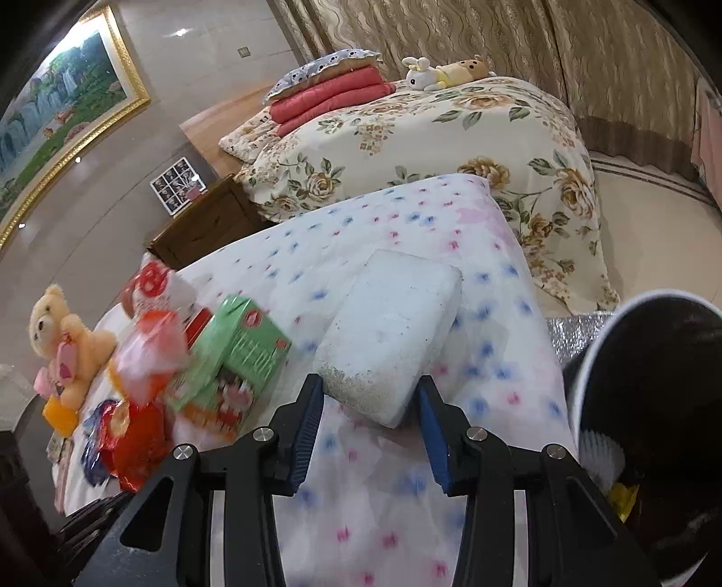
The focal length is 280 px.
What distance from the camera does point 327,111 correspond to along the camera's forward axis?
993 mm

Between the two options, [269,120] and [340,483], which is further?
[269,120]

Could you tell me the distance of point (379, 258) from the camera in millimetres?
144

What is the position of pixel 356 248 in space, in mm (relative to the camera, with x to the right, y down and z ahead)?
(-9, -53, 235)

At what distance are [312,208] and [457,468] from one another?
1153 mm

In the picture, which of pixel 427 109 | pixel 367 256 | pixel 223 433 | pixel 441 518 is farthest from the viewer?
pixel 427 109

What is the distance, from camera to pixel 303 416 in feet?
0.294

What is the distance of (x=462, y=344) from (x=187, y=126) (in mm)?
1750

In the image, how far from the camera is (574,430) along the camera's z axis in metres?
0.100

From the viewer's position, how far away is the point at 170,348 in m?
0.124

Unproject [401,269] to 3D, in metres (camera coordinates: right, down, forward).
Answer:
(0.017, -0.020, 0.134)

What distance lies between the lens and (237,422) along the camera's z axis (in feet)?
0.499

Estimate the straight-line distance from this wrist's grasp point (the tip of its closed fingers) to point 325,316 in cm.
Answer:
7.7

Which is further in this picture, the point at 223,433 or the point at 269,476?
the point at 223,433

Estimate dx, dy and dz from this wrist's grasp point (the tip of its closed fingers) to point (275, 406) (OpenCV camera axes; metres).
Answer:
(-0.057, 0.022, 0.027)

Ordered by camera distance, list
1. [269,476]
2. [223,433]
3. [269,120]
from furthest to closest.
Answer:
[269,120] → [223,433] → [269,476]

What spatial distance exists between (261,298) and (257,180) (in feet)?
3.792

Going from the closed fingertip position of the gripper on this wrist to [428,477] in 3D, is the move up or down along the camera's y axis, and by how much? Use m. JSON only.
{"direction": "down", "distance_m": 0.036}

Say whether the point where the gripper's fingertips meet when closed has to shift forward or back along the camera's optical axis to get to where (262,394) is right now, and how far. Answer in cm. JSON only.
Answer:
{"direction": "forward", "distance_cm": 3.7}

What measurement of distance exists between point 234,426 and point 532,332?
18.3 centimetres

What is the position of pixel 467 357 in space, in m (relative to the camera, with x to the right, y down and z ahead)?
(0.051, 0.024, 0.134)

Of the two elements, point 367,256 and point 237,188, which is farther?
point 237,188

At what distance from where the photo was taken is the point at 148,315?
0.128 m

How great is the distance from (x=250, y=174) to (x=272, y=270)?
45.98 inches

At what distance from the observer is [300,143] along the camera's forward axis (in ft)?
3.073

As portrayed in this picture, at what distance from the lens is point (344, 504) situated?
0.105 metres

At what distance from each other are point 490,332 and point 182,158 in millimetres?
1635
